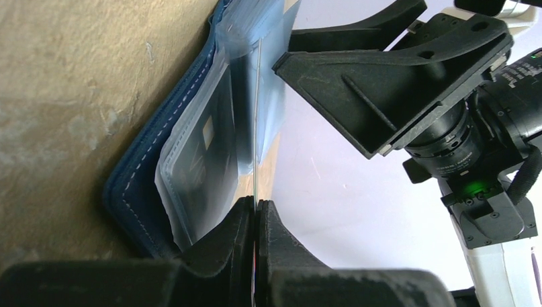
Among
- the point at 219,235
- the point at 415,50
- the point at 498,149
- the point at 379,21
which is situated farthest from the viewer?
the point at 498,149

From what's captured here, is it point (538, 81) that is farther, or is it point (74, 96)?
point (538, 81)

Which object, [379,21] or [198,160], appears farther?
[379,21]

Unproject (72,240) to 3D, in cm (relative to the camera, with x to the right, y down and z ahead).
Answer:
(-4.4, 1.9, 6.4)

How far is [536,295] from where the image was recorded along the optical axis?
1.030 ft

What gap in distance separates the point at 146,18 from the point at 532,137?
27.8 centimetres

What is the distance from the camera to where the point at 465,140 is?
0.744 ft

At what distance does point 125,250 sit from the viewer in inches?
3.40

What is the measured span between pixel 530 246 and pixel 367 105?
25.6 centimetres

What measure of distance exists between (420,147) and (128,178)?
217 millimetres

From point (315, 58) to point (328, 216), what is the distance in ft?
2.05

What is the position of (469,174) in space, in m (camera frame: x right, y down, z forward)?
(0.176, 0.019, 0.253)

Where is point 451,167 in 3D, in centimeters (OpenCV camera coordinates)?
(15.3, 1.2, 24.4)

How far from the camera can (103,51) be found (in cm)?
6.3

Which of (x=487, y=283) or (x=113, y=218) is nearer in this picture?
(x=113, y=218)

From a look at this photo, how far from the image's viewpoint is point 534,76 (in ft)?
0.69

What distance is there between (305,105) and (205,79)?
1.701 feet

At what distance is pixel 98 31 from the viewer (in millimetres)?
61

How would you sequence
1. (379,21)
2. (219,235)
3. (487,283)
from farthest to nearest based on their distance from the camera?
(487,283) → (379,21) → (219,235)

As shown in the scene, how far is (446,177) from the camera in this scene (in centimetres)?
26.0

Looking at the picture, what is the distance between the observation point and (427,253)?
71.7 cm

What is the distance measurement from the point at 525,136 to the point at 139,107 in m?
0.27

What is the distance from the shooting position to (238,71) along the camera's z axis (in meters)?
0.13
